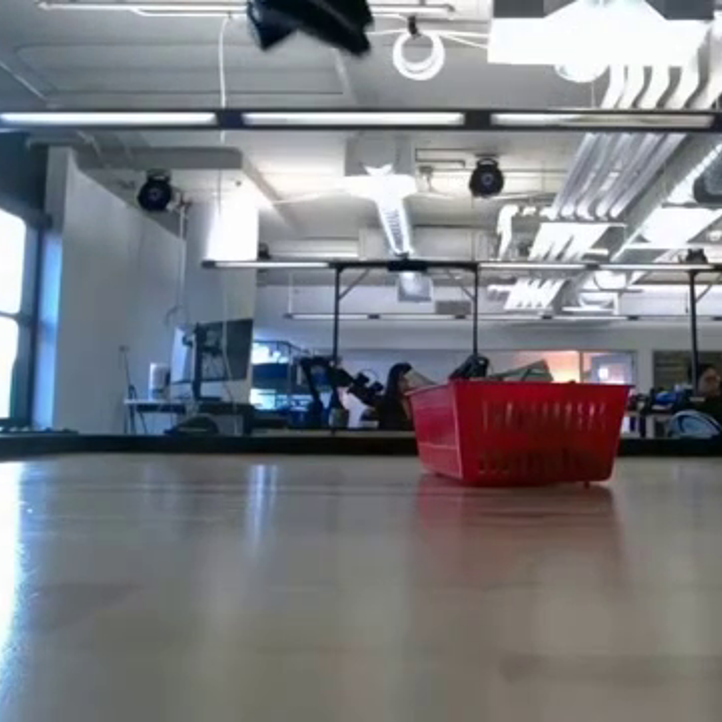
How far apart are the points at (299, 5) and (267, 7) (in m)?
0.023
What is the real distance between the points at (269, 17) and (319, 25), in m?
0.044
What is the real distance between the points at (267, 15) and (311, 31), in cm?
3.7
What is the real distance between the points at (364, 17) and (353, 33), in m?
0.037
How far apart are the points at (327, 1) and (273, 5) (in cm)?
3.4
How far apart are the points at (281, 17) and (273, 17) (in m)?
0.009
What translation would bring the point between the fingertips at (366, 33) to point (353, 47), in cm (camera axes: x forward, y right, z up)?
1.4, -0.9, -0.2
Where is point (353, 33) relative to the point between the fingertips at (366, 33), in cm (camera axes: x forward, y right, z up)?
1.5, -0.9, 0.8
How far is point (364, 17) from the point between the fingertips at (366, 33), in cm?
2.0
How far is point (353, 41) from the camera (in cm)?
41.4
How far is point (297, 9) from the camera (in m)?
0.415
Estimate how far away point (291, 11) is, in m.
0.414
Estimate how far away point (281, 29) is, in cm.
48.2
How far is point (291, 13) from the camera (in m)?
0.414
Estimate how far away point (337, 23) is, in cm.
41.5
